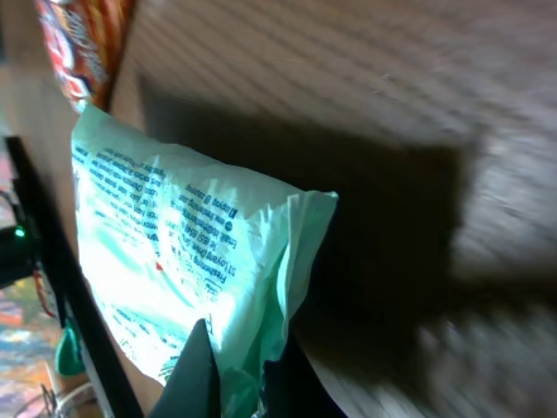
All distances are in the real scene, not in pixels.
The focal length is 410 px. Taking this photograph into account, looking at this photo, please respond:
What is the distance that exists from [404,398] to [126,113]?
0.468ft

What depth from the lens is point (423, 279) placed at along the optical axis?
7.3 cm

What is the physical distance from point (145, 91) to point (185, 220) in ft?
0.248

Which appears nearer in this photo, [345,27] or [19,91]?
[345,27]

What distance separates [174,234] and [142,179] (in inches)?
0.81

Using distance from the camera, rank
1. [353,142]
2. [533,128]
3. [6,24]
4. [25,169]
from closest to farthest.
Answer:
[533,128]
[353,142]
[6,24]
[25,169]

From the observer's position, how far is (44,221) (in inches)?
17.17

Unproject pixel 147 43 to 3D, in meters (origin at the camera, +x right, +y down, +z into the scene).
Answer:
(-0.045, -0.056, 0.134)

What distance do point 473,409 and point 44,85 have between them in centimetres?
33.2

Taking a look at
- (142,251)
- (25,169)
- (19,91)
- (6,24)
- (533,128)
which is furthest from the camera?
(25,169)

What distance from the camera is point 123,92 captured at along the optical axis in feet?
0.535

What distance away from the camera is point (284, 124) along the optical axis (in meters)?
0.090

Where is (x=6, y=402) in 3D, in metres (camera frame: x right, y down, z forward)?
(-1.089, 0.779, 1.538)

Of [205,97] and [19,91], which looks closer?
[205,97]

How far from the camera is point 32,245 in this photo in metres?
0.427

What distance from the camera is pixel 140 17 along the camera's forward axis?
0.132 meters

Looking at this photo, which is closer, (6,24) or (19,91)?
(6,24)

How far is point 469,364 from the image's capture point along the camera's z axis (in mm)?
71

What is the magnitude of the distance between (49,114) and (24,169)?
0.785 feet

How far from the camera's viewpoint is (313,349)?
10.4 cm

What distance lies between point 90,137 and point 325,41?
0.083 meters

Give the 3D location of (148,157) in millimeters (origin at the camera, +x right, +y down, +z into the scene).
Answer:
(-35, -14, 106)

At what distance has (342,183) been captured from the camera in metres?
0.082
